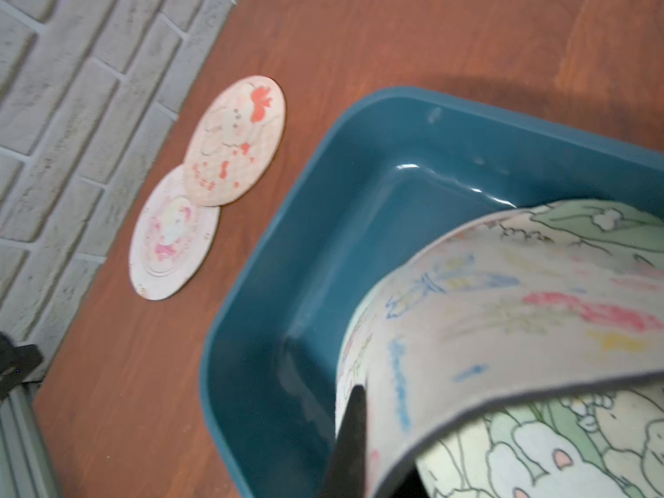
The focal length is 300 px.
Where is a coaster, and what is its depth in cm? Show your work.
Position in the image: (235, 140)
Edge pixels: (205, 205), (265, 77)
Apparent span = sqrt((265 - 205)^2 + (205 - 77)^2) = 141 px
Physical span: about 17.6 cm
Distance = focal length * physical span / apparent span = 300 * 17.6 / 141 = 37.4 cm
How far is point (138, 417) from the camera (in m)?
0.333
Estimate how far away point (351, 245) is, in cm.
26.3
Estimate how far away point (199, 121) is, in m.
0.445
